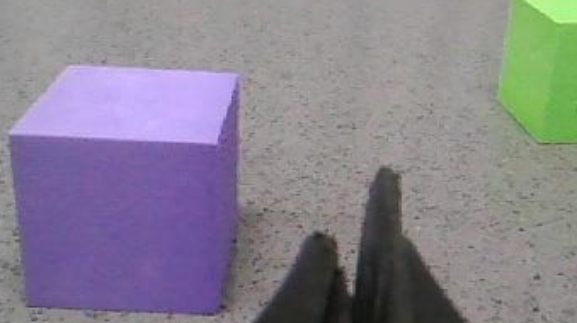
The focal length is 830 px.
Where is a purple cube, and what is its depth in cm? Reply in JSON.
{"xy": [130, 187], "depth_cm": 24.4}
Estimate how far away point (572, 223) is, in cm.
33.5
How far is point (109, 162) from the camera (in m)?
0.242
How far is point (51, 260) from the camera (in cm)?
25.2
